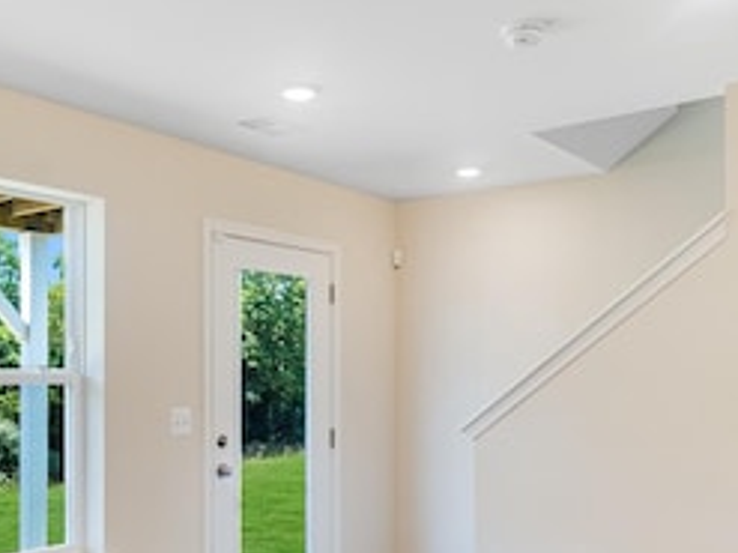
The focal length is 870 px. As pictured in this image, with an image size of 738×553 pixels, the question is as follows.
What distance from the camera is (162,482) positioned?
12.1 ft

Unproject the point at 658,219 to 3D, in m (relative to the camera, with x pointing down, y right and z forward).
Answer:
(-0.27, 1.44, 4.49)

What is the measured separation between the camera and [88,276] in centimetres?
353

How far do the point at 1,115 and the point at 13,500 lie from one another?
1.45 meters

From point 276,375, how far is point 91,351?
113cm

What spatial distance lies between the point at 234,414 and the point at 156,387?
1.70 feet

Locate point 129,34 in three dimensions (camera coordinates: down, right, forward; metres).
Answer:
(-0.73, -0.74, 2.69)

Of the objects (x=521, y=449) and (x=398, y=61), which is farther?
(x=521, y=449)

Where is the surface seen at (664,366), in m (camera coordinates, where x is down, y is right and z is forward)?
(0.34, 1.09, 3.26)

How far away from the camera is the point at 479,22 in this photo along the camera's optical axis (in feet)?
8.78

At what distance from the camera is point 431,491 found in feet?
16.4

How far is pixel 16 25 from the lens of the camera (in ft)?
8.55

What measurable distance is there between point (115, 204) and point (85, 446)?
3.29 ft

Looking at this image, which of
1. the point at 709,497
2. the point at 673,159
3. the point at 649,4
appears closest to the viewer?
the point at 649,4

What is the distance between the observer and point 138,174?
3679 mm

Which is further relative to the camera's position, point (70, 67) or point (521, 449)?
point (521, 449)

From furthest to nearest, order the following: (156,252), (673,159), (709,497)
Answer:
(673,159), (156,252), (709,497)

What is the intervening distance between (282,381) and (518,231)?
1.54 m

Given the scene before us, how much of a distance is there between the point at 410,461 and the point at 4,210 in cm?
278

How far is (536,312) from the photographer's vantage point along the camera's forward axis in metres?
4.75

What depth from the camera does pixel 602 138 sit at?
13.9 feet

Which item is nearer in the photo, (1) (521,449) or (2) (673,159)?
(1) (521,449)

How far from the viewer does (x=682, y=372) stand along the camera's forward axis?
322 cm
